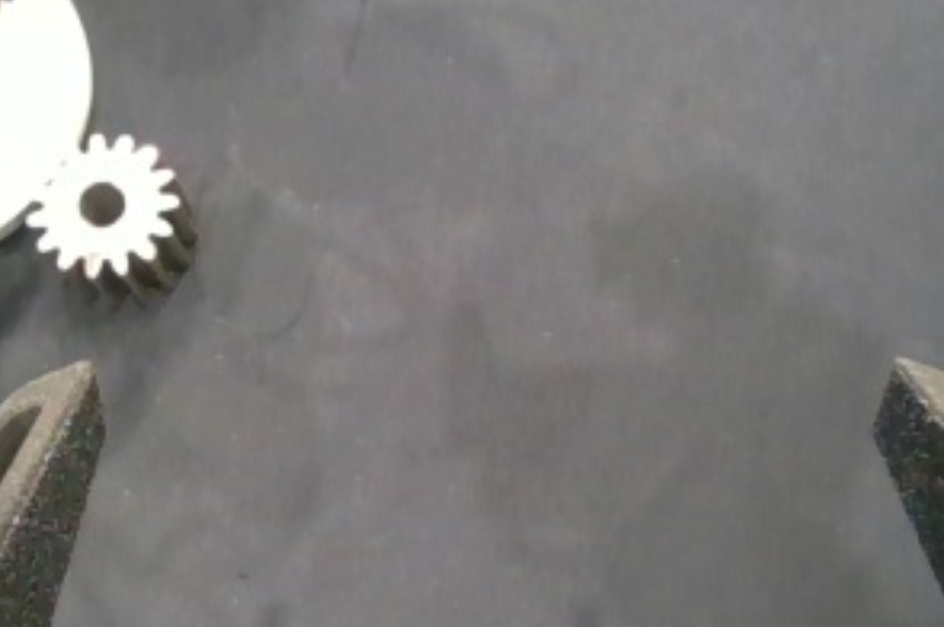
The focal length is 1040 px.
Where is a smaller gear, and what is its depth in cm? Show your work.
Position in the image: (113, 219)
Edges: (63, 163), (178, 279)
Apparent size = sqrt((178 - 63)^2 + (279 - 163)^2) = 163 px
Real size ≈ 5.4 cm
Depth = focal length * real size / apparent size = 1040 * 5.4 / 163 = 34.5 cm
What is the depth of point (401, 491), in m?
0.35
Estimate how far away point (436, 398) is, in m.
0.36
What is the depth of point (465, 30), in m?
0.39
